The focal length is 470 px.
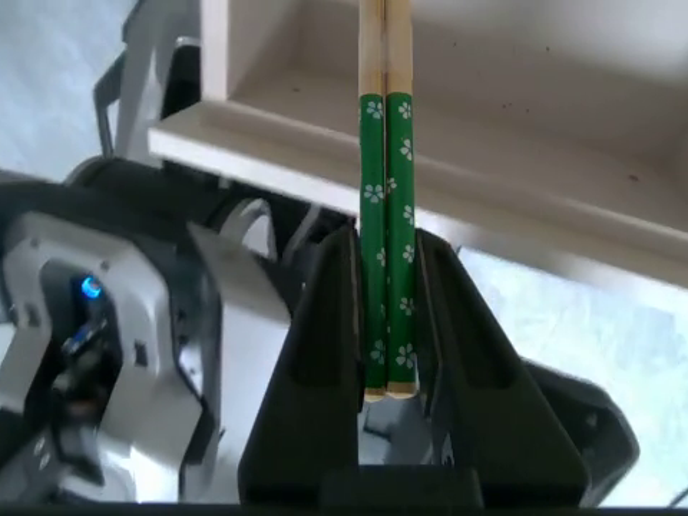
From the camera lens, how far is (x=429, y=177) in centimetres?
28.9

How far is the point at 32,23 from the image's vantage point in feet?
2.965

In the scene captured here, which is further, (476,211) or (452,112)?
(452,112)

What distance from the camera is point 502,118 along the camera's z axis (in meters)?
0.388

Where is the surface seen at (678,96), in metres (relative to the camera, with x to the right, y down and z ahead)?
(0.251, -0.121, 0.344)

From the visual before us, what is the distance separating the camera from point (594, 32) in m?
0.338

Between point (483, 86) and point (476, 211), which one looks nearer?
point (476, 211)

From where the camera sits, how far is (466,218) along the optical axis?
10.51 inches

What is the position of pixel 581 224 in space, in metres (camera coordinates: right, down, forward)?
(0.143, -0.020, 0.280)

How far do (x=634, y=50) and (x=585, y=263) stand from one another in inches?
7.55

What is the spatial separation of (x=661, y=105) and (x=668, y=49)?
0.132 feet

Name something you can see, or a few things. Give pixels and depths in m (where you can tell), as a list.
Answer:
- chopsticks (386, 144)
- open drawer (495, 181): 0.283 m

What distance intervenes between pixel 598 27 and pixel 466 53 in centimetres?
9.4

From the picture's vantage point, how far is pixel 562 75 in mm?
361

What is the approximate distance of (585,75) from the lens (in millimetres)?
357

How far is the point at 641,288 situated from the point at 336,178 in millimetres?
183

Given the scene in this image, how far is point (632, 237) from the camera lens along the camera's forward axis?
27.3cm
